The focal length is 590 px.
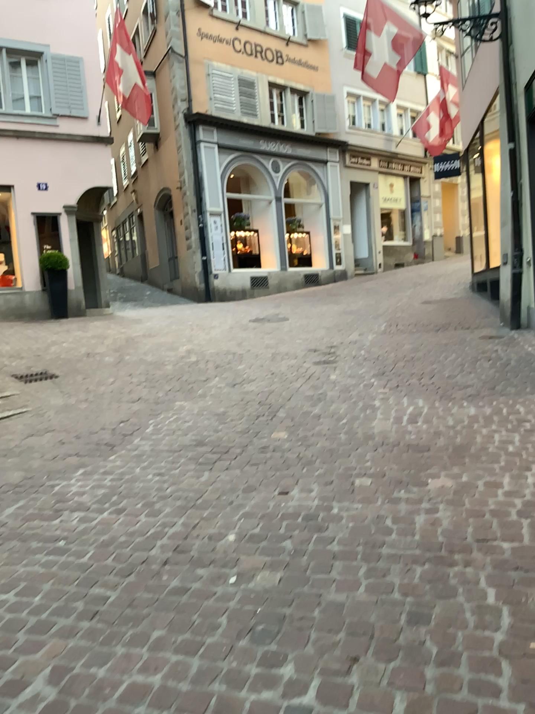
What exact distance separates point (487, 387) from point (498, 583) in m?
3.03

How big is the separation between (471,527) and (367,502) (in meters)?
0.54

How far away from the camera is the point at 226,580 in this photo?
2.41 meters

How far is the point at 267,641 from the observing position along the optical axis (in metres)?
2.00

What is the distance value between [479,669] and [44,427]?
3949 mm

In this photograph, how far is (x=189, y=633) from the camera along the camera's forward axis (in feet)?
6.88

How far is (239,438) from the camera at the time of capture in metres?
4.27

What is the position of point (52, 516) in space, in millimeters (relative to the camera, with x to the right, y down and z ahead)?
(-1142, 892, 3182)

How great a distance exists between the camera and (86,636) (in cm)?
214

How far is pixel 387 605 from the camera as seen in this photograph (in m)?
2.12

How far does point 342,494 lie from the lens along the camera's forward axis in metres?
3.12

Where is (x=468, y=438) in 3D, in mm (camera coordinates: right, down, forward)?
(1297, 570, 3820)

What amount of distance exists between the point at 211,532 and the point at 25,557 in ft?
2.85

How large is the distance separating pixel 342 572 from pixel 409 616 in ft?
1.25

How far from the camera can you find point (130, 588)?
242cm

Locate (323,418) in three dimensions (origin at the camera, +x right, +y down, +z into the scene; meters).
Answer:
(0.44, 0.53, 4.57)

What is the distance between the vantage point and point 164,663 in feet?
6.39
